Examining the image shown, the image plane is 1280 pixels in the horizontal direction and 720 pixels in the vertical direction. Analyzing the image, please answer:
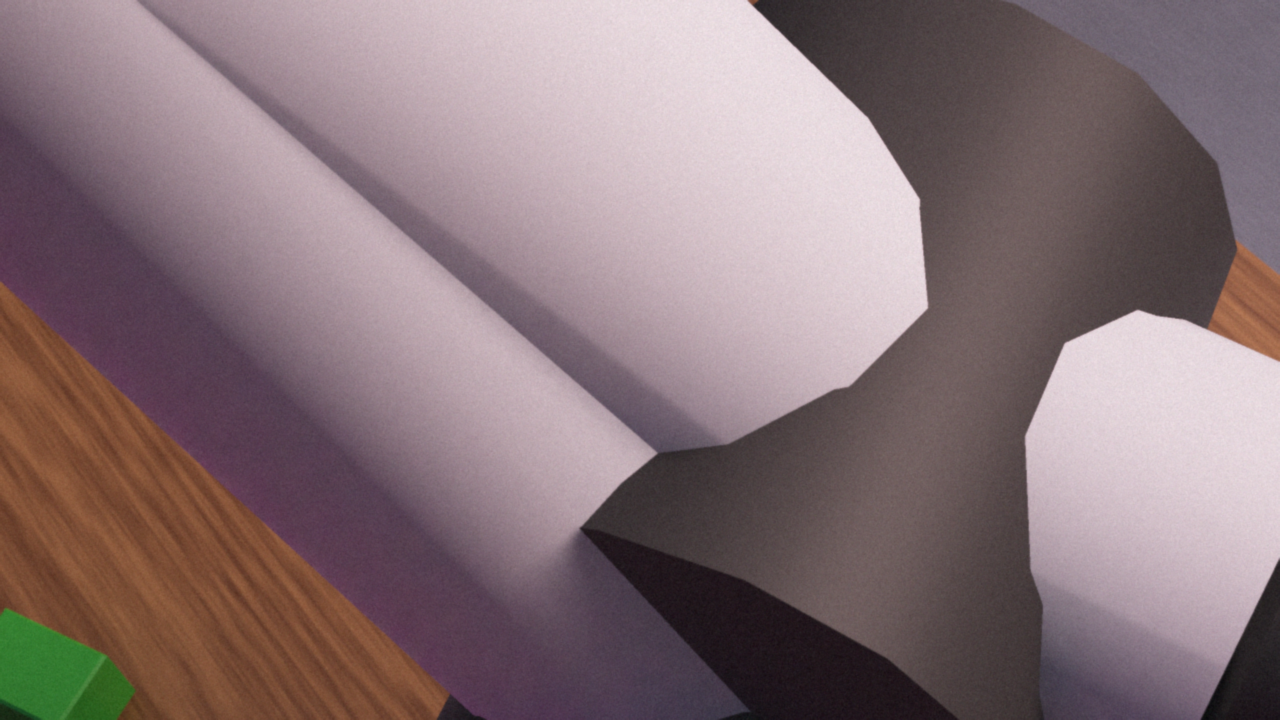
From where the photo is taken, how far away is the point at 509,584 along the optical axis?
11.72 inches

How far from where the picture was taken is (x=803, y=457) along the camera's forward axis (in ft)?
0.960

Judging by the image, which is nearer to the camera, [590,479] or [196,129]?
[196,129]

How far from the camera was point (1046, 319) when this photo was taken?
0.312 m

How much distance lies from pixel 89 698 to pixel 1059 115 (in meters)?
0.350

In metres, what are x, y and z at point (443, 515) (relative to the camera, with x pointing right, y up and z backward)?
(-0.026, -0.021, -0.288)

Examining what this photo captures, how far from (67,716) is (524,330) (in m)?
0.336

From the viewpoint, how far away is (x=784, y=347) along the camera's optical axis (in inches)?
11.45

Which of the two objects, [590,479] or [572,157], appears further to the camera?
[590,479]

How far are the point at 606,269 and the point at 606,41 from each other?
2.9cm

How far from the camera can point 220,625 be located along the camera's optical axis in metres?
0.602

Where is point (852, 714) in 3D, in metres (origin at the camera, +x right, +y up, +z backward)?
(0.030, -0.051, -0.307)

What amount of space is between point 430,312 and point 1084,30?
161.7cm

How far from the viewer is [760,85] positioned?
288 mm

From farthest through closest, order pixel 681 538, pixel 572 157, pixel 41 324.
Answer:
pixel 41 324 → pixel 681 538 → pixel 572 157

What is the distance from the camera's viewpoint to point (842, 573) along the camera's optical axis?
288 millimetres

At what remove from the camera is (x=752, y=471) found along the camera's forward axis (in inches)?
11.52

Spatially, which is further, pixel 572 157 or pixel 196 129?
pixel 572 157

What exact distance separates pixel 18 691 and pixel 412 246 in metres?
0.353

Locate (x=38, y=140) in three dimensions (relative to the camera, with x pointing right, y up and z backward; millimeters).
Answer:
(-67, 25, -241)

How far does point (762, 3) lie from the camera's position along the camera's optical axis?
353 mm

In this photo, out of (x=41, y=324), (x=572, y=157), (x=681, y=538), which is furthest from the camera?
(x=41, y=324)
